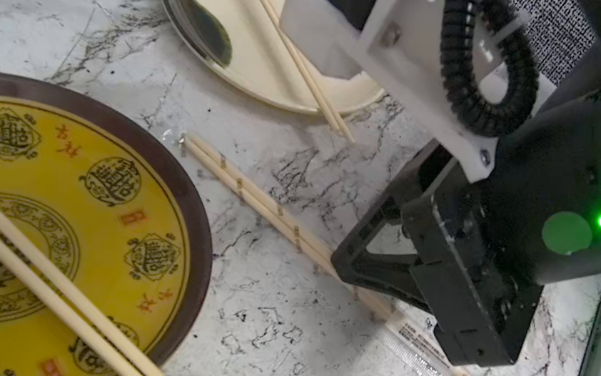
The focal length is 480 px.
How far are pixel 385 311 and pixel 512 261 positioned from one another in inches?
3.81

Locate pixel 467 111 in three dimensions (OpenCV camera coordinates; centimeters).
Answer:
(4.7, -1.9, 13.3)

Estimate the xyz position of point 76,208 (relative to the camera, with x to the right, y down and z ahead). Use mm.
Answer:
(-91, 11, 223)

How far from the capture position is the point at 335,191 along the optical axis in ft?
0.921

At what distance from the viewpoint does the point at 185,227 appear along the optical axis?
0.223m

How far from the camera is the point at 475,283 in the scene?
0.147 metres

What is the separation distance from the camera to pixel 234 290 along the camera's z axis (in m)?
0.223

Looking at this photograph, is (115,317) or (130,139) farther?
(130,139)

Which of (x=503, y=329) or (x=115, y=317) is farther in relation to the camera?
(x=115, y=317)

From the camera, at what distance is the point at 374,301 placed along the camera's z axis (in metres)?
0.243

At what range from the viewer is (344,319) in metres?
0.232

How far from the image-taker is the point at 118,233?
22.0cm

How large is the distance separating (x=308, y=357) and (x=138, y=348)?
74 millimetres

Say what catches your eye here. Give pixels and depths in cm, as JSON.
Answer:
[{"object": "wrapped chopsticks", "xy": [269, 205], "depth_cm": 25.9}]

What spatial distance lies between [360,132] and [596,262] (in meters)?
0.194

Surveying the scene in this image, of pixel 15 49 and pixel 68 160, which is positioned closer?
pixel 68 160

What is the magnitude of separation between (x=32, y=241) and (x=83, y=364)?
5.3 centimetres

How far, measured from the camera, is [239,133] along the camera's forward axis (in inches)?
11.16
